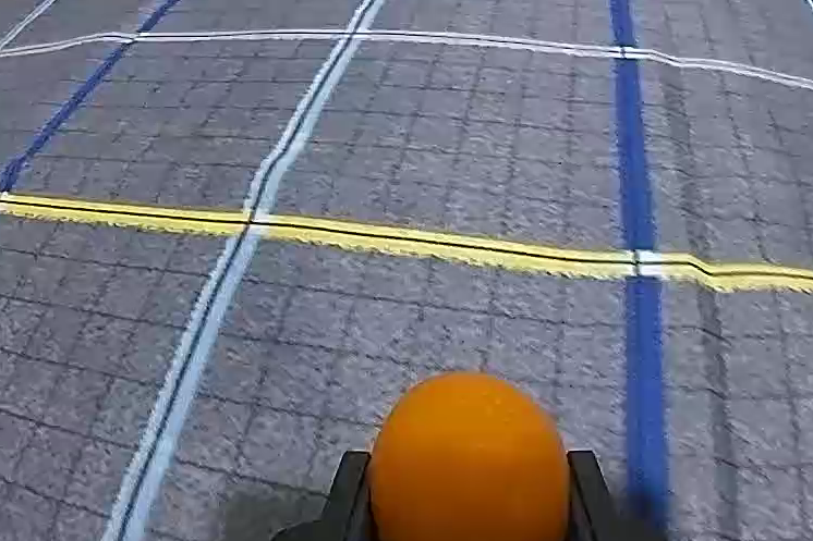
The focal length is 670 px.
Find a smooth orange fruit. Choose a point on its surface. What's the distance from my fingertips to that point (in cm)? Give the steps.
Where the fingertips would meet: pixel (467, 483), depth ≈ 12.9 cm
Smooth orange fruit: pixel (466, 472), depth ≈ 9.6 cm
Ahead = object depth − fingertip depth = 9.6 − 12.9 = -3.3 cm
Right of the fingertips ≈ 0.0 cm
Down from the fingertips ≈ -1.1 cm
Distance = √(ahead² + right² + down²) = √((-3.3)² + 0.0² + (-1.1)²) = 3.5 cm
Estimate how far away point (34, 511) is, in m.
0.122
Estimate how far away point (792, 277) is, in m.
0.161
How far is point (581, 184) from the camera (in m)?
0.184
